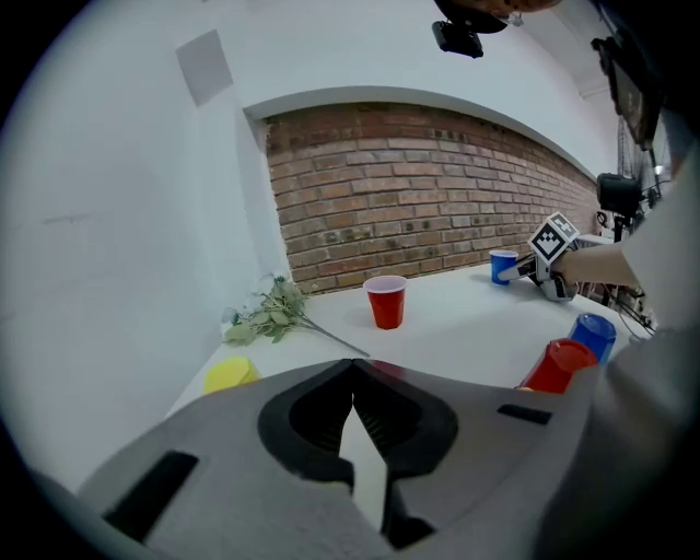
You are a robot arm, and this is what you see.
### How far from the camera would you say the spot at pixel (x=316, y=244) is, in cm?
62.6 centimeters.

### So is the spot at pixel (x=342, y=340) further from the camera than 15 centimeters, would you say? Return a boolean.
True

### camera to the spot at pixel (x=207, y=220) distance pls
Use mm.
374 millimeters.

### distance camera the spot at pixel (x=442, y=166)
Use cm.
58.1 centimeters.

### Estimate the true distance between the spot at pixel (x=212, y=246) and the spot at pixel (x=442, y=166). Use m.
0.914 meters.

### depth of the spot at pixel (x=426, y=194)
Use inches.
24.0 inches.

